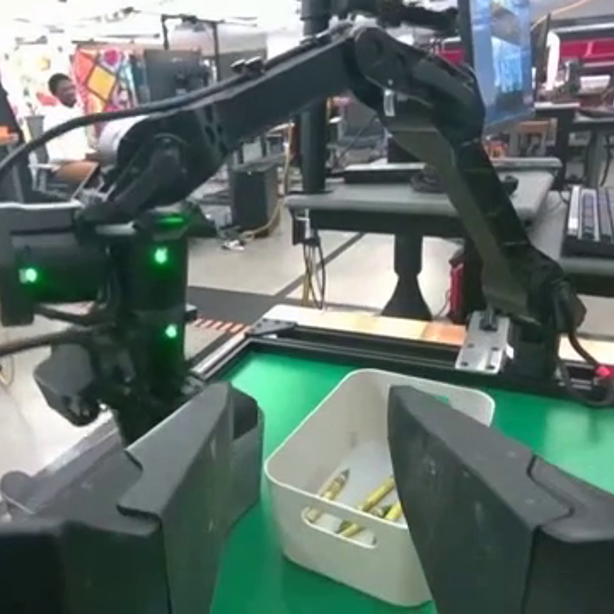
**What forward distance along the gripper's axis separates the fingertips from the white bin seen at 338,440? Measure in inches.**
Approx. 14.1 in

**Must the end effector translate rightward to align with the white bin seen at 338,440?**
Yes

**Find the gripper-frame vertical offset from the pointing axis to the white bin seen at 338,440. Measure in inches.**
Down by 9.5 in

